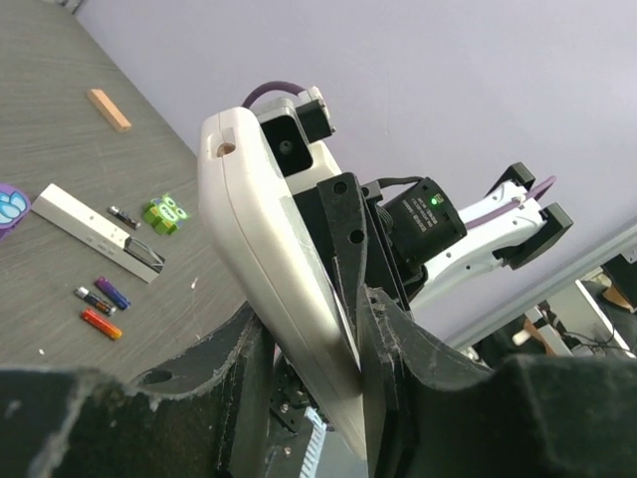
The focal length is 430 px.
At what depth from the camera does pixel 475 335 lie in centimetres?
87.7

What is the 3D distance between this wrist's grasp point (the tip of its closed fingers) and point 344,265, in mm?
66

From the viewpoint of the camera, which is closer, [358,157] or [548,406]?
[548,406]

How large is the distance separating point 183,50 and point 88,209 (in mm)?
479

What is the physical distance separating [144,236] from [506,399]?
0.60m

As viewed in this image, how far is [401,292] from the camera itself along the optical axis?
0.792 ft

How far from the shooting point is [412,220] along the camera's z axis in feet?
1.05

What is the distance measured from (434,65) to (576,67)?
241mm

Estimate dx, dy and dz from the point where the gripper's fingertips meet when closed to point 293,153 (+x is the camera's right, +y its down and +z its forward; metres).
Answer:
(-0.017, -0.070, 0.113)

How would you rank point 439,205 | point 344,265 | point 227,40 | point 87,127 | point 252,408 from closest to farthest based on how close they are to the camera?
point 252,408 < point 344,265 < point 439,205 < point 87,127 < point 227,40

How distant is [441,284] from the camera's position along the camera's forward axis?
0.54 meters

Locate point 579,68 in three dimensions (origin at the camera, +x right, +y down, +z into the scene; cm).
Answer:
(45.1, -29.4, 72.1)

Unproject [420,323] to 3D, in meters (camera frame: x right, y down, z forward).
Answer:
(0.219, 0.180, 0.911)

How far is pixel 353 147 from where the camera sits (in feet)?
2.73

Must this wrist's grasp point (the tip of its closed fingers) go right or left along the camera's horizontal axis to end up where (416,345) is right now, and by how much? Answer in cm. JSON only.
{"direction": "right", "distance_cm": 1.9}

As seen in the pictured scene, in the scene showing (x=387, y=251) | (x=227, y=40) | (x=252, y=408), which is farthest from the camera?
(x=227, y=40)

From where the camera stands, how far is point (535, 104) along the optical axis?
75.0 centimetres

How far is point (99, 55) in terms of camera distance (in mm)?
802

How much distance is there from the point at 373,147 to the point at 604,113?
1.338ft

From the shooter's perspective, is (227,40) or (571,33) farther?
(227,40)

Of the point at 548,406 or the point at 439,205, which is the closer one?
the point at 548,406

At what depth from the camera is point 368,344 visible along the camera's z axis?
0.10 metres

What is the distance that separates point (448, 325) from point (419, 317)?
0.06 meters

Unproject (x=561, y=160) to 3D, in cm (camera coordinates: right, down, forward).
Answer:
(44.4, -14.2, 76.6)

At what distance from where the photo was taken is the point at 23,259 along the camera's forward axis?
0.43 metres

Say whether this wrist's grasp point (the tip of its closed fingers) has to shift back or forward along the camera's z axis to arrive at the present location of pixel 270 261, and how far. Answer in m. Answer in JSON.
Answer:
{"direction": "back", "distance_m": 0.051}

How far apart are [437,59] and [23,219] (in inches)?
26.58
